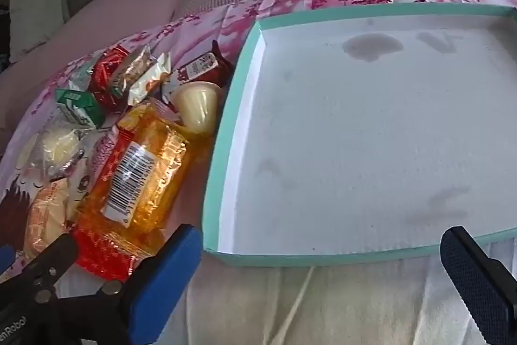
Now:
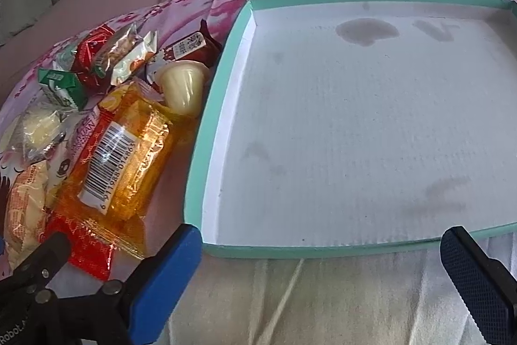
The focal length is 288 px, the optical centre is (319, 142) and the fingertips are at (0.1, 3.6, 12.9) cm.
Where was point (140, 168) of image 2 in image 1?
[160, 184]
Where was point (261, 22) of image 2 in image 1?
[270, 41]
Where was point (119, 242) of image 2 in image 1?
[140, 253]
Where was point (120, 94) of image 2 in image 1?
[137, 114]
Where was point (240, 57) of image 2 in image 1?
[251, 77]
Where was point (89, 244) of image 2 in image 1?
[111, 256]
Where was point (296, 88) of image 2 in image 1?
[306, 105]
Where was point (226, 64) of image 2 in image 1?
[238, 84]
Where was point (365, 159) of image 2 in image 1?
[371, 172]
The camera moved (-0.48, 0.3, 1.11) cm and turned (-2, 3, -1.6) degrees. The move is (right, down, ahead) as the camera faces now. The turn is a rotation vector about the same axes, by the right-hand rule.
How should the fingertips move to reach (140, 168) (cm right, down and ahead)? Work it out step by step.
Same point in image 1: (160, 184)
Lens distortion: too large to triangulate
Estimated depth: about 14.9 cm
Right of the camera: about -10.8 cm
Down from the camera: about 1.5 cm
Offset = (right, down, depth) - fingertips = (-10.8, 1.5, 14.9) - (0.1, 3.6, 12.9) = (-10.9, -2.1, 2.0) cm
If I closed now, would that point be between the fingertips? no
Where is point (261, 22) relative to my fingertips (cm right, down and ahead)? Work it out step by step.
Same point in image 1: (270, 41)
Lens distortion: too large to triangulate
Estimated depth: about 26.6 cm
Right of the camera: about -5.8 cm
Down from the camera: about -12.0 cm
Offset = (right, down, depth) - fingertips = (-5.8, -12.0, 26.6) - (0.1, 3.6, 12.9) = (-5.9, -15.6, 13.7) cm
If I closed now, would that point be between the fingertips? no
